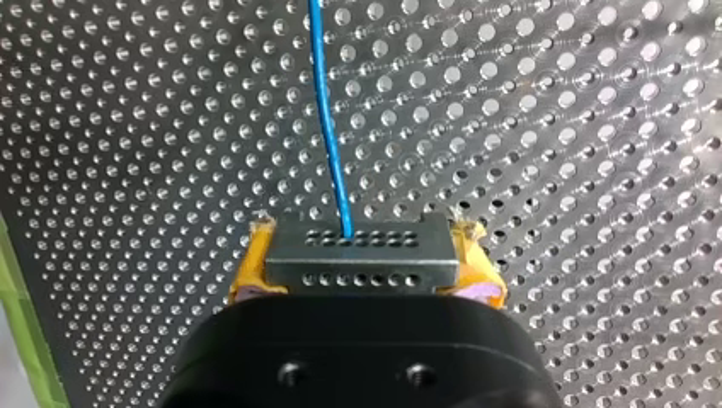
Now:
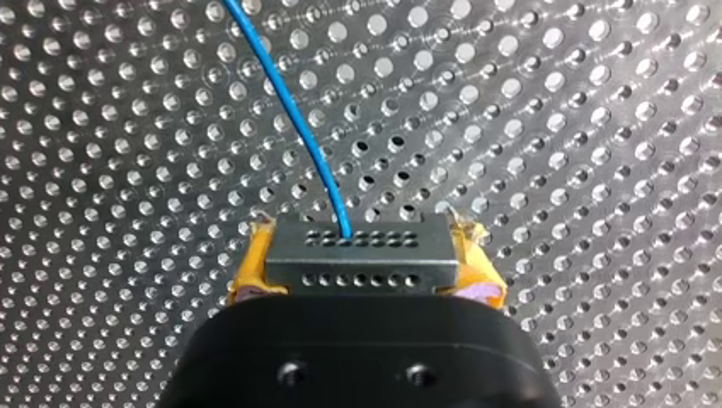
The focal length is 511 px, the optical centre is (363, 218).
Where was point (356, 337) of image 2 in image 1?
on the gripper
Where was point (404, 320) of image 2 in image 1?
on the gripper
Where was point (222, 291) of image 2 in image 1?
hidden
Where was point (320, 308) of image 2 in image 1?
on the gripper
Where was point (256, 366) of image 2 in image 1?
on the gripper
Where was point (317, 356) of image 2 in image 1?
on the gripper
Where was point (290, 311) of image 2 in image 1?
on the gripper
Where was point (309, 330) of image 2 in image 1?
on the gripper
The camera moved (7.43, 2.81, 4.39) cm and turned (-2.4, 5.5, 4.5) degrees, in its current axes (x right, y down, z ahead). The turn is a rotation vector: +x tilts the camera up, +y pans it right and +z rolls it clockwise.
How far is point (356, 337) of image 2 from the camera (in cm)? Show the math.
In image 1: it moves with the camera, so can't triangulate
Depth ≈ 7.9 cm
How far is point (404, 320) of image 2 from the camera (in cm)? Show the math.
In image 1: it moves with the camera, so can't triangulate
Depth ≈ 8.3 cm
